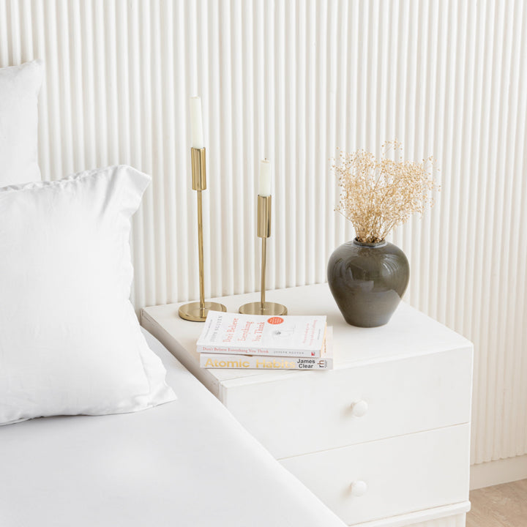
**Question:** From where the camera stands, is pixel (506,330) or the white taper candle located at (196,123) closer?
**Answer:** The white taper candle located at (196,123).

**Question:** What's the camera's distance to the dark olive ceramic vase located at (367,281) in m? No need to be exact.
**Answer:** I'd estimate 2.1 metres.

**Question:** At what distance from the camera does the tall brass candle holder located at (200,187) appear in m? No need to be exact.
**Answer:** That's 2.2 metres.

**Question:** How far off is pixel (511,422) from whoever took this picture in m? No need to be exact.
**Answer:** Maybe 2.6 metres.

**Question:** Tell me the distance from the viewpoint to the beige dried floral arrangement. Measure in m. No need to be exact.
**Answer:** I'd estimate 2.1 metres.

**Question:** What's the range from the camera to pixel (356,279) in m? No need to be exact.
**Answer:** I'd estimate 2.1 metres.

